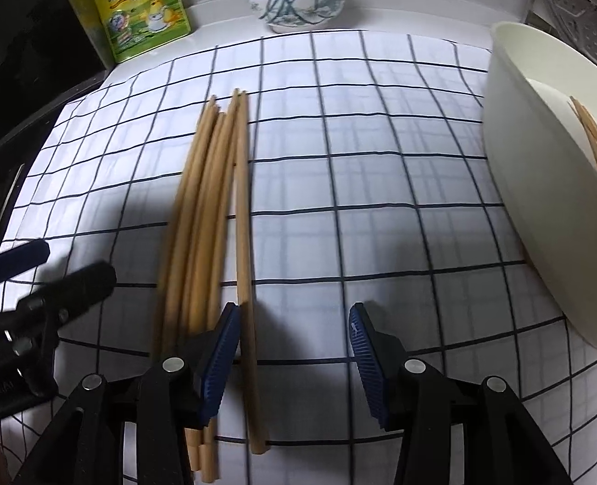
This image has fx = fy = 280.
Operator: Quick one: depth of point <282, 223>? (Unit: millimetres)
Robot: 152
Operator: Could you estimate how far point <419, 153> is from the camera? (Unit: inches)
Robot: 6.6
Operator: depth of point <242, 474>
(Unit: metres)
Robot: 0.097
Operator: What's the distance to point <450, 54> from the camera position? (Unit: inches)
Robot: 7.9
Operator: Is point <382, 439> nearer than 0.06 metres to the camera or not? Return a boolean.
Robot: False
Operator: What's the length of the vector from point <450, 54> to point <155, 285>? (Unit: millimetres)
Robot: 316
